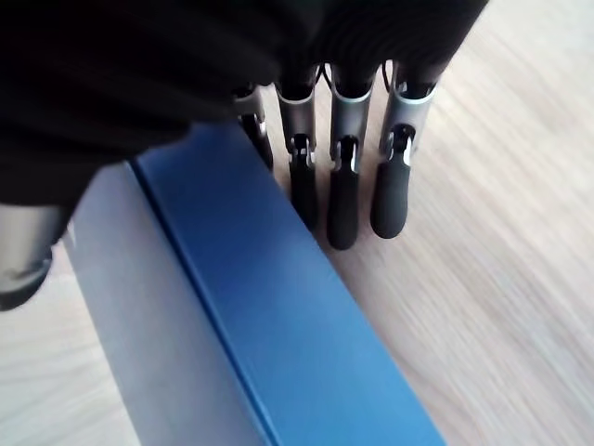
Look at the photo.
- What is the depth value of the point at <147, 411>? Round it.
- It's 15 cm away.
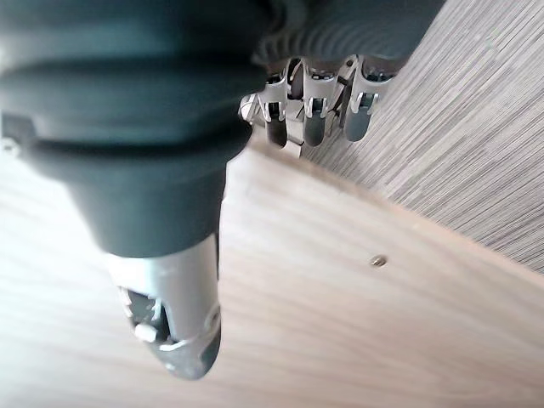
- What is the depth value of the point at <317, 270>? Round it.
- It's 21 cm away.
